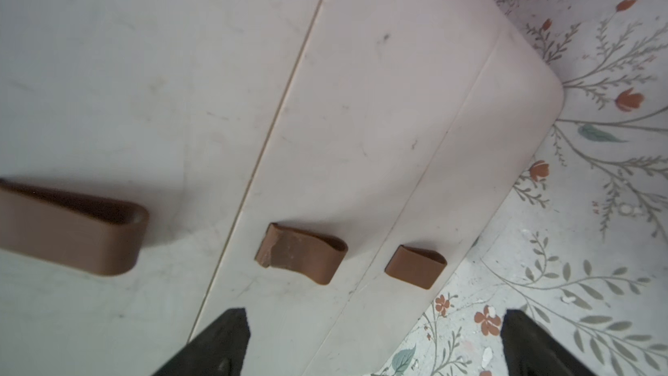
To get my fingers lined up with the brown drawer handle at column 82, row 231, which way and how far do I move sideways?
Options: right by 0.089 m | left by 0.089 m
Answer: left by 0.089 m
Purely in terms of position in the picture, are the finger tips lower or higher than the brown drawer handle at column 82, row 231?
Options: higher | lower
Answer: lower
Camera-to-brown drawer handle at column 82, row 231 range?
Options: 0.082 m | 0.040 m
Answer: 0.082 m
